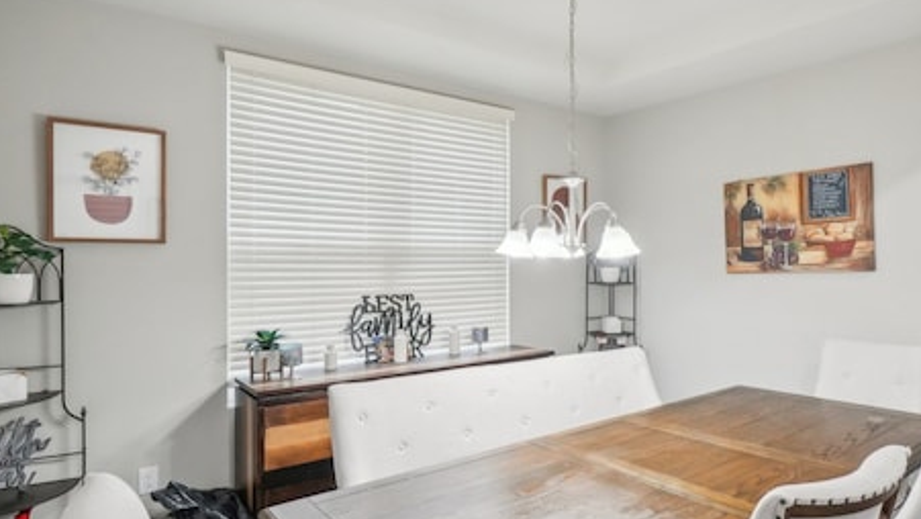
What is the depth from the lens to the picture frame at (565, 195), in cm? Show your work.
Opposite edges: (541, 193), (589, 193)
Actual size across the view ≈ 34.5 cm
Size in pixels = 589 - 541 = 48 px
Focal length ≈ 590 px
Depth = focal length × actual size / size in pixels = 590 × 34.5 / 48 = 424.1 cm
